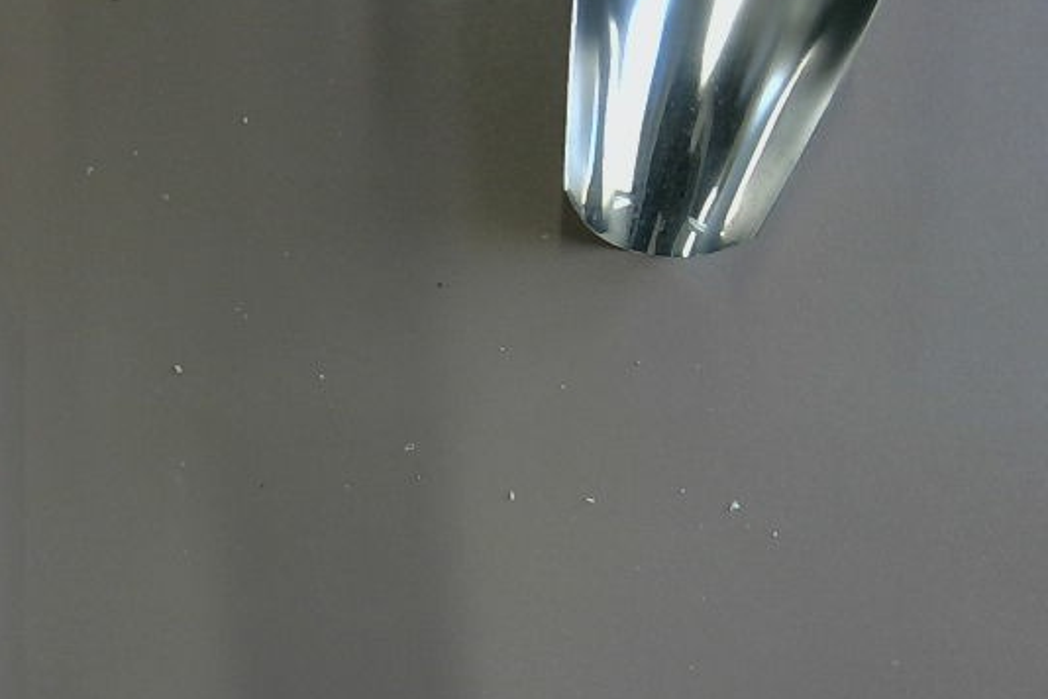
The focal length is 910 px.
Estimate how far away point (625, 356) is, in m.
0.335
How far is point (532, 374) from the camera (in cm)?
33.9
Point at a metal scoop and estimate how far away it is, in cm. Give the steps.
Location: (719, 14)
Edge pixels: (569, 70), (836, 83)
Span in the image = sqrt((836 - 569)**2 + (83 - 70)**2) = 267 px
Actual span ~ 8.6 cm
Depth = focal length * actual span / span in the image = 910 * 8.6 / 267 = 29.3 cm
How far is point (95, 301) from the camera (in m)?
0.356
